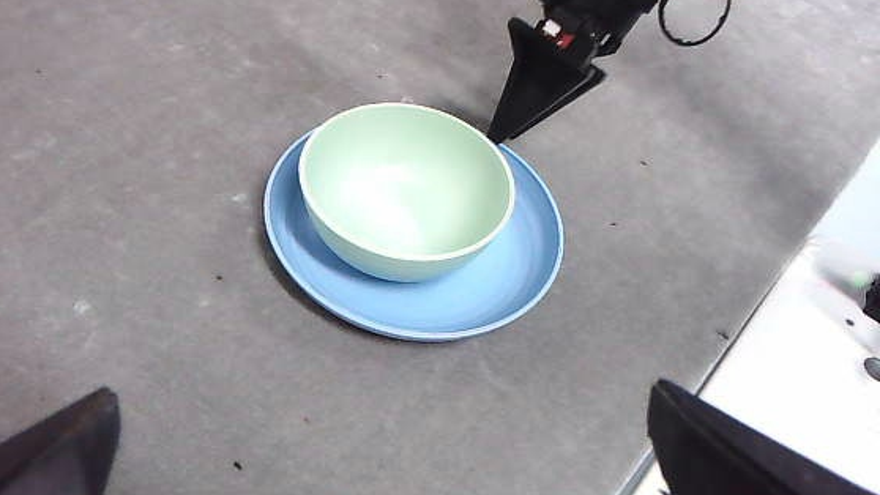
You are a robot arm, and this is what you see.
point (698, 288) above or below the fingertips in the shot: above
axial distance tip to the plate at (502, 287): 31.5 cm
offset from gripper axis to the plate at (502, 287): 7.3 cm right and 12.4 cm down
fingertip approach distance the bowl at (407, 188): 38.9 cm
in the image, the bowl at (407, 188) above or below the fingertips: above
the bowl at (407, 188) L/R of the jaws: right
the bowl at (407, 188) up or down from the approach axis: down
